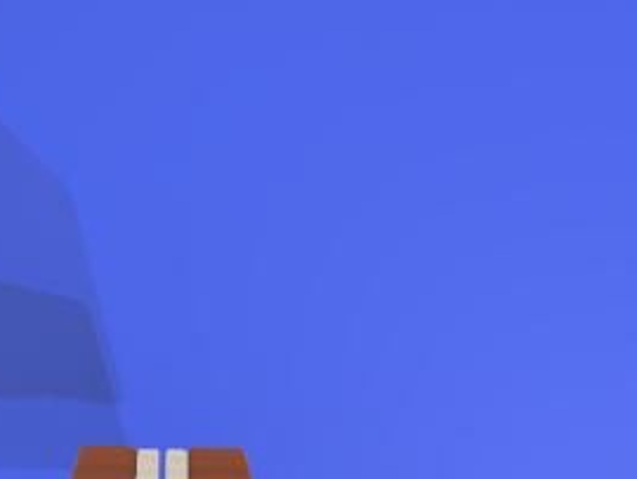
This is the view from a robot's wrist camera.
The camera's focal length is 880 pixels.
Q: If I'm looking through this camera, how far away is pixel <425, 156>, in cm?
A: Looks like 10.9 centimetres.
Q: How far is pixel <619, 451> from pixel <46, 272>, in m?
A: The distance is about 0.073 metres.
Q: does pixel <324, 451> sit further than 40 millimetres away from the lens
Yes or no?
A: Yes.
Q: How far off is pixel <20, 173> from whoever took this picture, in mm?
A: I'd estimate 102 millimetres.
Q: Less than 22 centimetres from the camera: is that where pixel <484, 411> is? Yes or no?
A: Yes.
